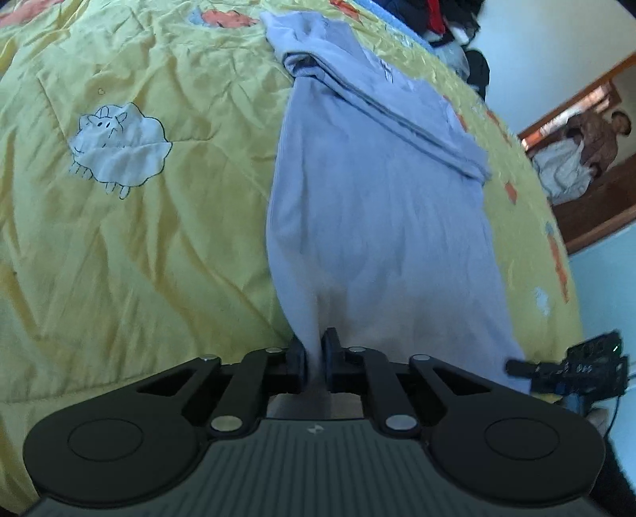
(1) Tell me: the yellow quilt @ column 139, row 238 or pixel column 68, row 358, which is nearer the camera?
Solution: pixel column 68, row 358
(2) Which is more close to camera, pixel column 534, row 344 or pixel column 351, row 163?
Solution: pixel column 351, row 163
(3) How far is pixel column 162, row 456 from where the picture was taken?
Solution: 1.8 inches
(4) camera distance: pixel column 282, row 186 less than pixel column 444, row 238?
Solution: yes
